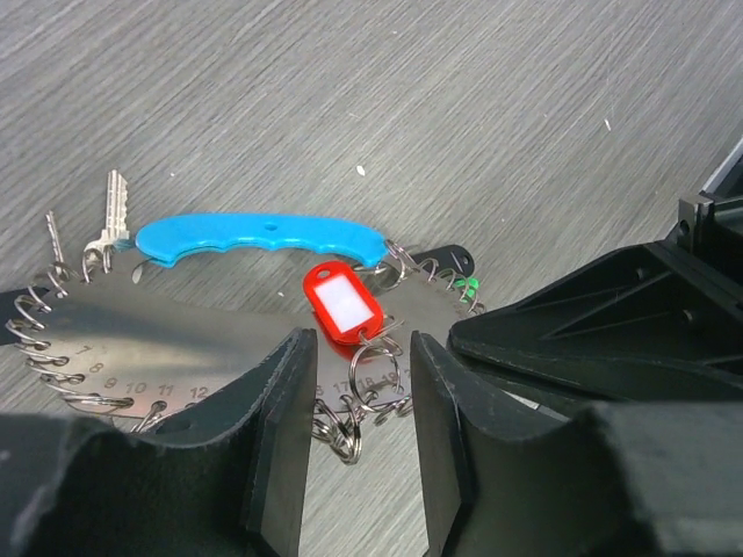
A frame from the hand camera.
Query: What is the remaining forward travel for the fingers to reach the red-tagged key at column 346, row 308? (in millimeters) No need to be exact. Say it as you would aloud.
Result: twenty-seven millimetres
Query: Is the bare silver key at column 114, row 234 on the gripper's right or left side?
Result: left
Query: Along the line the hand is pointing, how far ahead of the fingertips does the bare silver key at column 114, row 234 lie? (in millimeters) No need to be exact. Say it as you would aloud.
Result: sixty-nine millimetres
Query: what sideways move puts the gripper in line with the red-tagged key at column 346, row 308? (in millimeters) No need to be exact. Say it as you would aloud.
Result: left: seven millimetres
